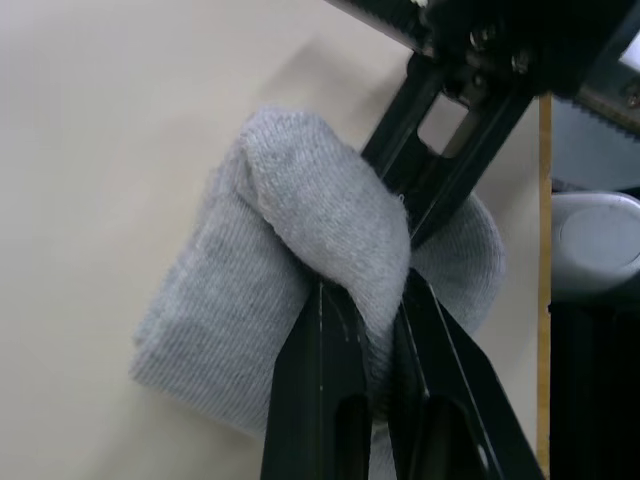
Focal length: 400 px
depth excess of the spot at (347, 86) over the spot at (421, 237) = 4.2 cm.
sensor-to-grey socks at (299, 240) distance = 7.5 cm.
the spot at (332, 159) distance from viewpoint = 7.8 cm.
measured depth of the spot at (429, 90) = 10.2 cm.
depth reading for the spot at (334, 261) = 7.2 cm.
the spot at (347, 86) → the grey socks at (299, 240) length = 8.2 cm.
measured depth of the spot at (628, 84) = 7.8 cm.
